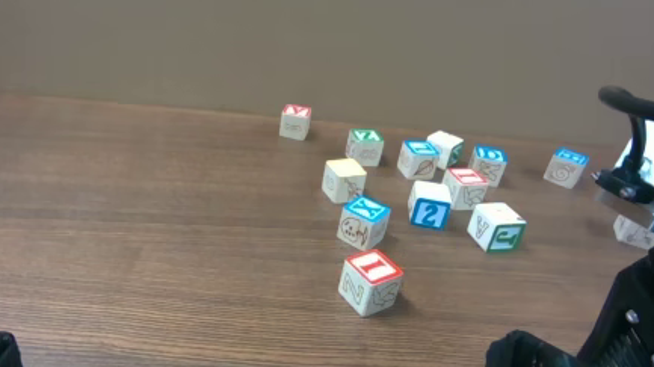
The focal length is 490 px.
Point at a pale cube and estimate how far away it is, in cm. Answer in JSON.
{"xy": [372, 278], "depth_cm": 32.7}
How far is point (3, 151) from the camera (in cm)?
48.3
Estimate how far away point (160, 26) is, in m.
0.571
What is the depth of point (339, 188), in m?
0.452
